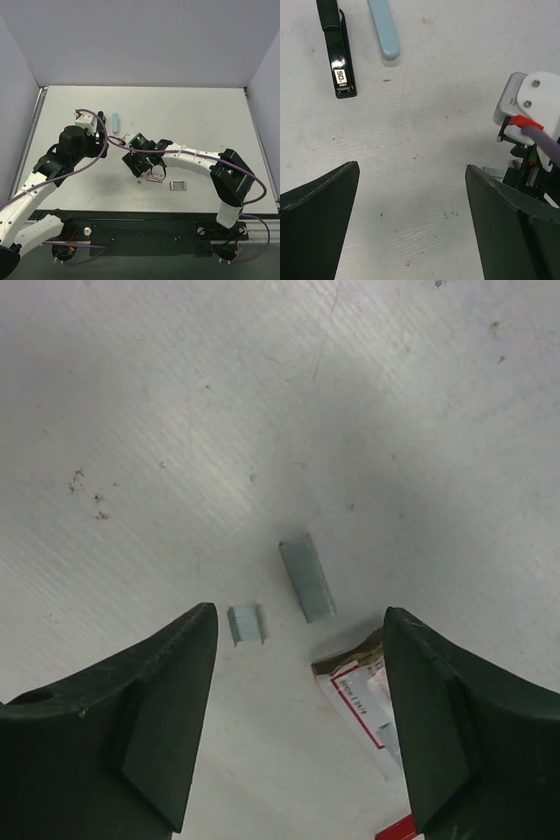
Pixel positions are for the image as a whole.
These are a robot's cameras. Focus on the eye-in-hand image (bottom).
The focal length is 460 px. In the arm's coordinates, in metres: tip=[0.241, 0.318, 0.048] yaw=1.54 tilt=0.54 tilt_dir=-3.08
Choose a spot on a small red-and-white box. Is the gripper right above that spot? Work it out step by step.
Small red-and-white box: pixel (362, 700)
Spot straight below the gripper: (306, 574)
Gap right in the picture ~ 0.025 m
Gap up in the picture ~ -0.055 m
Picture right, in the arm's axes = (cos(yaw), sin(yaw)) = (cos(1.54), sin(1.54)) = (0.031, 1.000)
Picture up, in the arm's axes = (-sin(yaw), cos(yaw)) = (-1.000, 0.031)
Move = gap right * picture right + gap up * picture up = 0.025 * (0.031, 1.000) + (-0.055) * (-1.000, 0.031) = (0.056, 0.023) m
New position = tip + move = (0.241, 0.318) + (0.056, 0.023) = (0.297, 0.341) m
Length of the move = sqrt(0.056**2 + 0.023**2) = 0.061 m
Lined up (within 0.02 m)? 0.061 >= 0.02, so no
